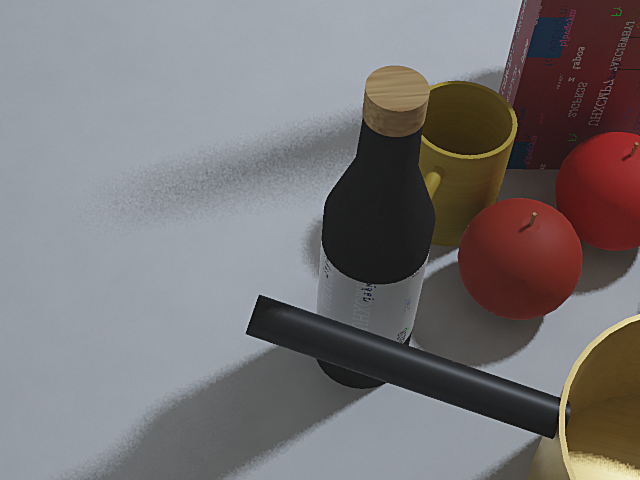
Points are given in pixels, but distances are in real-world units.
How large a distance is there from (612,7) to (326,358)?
292mm

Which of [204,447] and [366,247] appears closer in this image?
[366,247]

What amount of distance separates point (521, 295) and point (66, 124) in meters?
0.363

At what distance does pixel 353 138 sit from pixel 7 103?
26.4 centimetres

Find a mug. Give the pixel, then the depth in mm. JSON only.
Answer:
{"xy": [464, 132], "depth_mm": 702}

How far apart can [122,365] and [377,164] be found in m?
0.241

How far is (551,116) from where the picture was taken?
2.298ft

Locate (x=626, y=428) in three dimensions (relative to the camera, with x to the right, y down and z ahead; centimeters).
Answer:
(18.8, 11.5, 61.6)

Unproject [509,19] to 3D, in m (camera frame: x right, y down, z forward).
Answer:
(0.160, -0.186, 0.847)

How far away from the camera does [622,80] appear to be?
674mm

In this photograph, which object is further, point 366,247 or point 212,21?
point 212,21

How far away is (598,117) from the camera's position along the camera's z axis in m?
0.702

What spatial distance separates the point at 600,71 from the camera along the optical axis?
667 millimetres

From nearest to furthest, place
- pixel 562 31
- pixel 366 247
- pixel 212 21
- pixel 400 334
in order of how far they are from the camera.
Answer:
pixel 366 247, pixel 400 334, pixel 562 31, pixel 212 21

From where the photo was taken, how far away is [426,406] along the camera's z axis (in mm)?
624

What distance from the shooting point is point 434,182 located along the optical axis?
629 millimetres

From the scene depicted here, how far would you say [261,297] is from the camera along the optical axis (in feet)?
1.702

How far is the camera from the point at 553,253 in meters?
0.614
